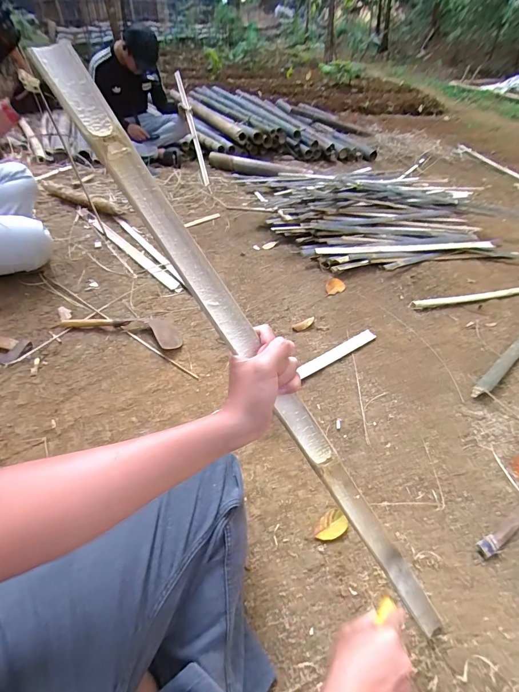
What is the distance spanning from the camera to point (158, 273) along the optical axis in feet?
4.469

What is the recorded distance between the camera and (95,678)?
0.364 m

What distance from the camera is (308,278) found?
1429 mm

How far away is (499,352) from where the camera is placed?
1126mm

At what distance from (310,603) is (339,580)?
68 mm

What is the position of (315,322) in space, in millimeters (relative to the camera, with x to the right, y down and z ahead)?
(195, -80, 1209)

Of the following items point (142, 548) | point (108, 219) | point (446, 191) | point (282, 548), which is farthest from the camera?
point (446, 191)

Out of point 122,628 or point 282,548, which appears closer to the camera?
point 122,628

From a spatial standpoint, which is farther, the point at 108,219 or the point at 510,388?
the point at 108,219

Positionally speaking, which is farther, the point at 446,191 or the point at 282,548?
the point at 446,191

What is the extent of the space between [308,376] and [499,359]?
61.3 cm

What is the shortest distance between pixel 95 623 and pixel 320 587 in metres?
0.395

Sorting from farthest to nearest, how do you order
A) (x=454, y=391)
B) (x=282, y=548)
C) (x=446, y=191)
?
(x=446, y=191), (x=454, y=391), (x=282, y=548)

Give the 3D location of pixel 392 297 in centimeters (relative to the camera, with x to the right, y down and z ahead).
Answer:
(51.5, -18.6, 135.0)

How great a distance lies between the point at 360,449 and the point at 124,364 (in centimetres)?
69.2

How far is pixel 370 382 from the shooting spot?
39.80 inches

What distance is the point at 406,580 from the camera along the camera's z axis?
0.529m

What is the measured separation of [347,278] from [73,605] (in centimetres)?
129.9

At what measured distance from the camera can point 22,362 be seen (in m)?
1.003

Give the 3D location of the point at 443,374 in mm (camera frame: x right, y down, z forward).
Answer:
(546, 85, 1036)

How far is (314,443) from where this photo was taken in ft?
1.438

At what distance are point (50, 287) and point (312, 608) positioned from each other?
4.293 ft

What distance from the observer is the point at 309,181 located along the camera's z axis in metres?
2.017
